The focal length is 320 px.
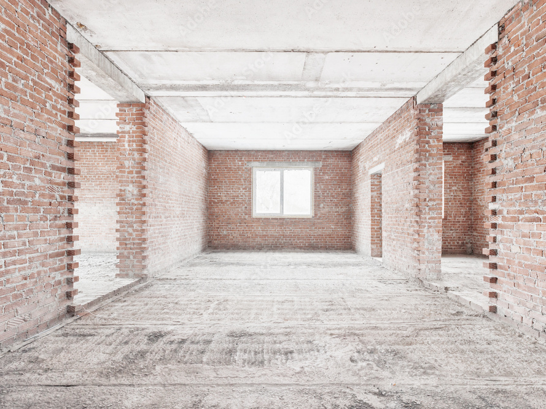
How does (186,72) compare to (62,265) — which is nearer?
(62,265)

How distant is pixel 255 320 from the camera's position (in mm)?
3348

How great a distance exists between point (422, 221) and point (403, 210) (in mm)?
633

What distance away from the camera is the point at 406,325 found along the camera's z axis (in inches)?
126

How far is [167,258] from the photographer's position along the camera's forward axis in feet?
20.8

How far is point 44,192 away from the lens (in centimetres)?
312

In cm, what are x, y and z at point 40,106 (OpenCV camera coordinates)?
(-220, -93, 308)

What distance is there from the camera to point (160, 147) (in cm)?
606

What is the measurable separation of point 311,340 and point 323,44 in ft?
10.8

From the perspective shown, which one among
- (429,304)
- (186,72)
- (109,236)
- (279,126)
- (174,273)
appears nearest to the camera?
(429,304)

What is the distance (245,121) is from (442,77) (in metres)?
3.95

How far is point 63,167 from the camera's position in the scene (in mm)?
3419

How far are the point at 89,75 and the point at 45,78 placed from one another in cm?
126

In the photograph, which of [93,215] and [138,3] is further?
[93,215]

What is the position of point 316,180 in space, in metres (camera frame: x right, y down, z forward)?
(1.37, -0.75, 10.07)

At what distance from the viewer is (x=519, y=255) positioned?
3.08 meters

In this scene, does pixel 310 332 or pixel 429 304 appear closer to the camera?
pixel 310 332

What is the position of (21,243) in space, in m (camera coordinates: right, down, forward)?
(-2.19, 0.34, 2.83)

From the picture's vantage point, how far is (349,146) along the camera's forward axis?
31.3ft

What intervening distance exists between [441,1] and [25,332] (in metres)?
4.86

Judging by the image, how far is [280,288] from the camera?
4757mm

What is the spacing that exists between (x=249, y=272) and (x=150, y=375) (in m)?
3.83

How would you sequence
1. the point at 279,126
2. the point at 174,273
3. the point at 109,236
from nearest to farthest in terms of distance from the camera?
the point at 174,273 → the point at 279,126 → the point at 109,236
